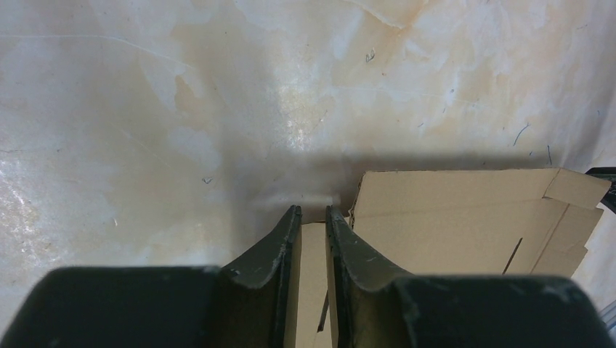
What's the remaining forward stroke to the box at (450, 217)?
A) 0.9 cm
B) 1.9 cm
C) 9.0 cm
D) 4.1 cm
D
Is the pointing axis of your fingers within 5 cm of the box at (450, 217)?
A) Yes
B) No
B
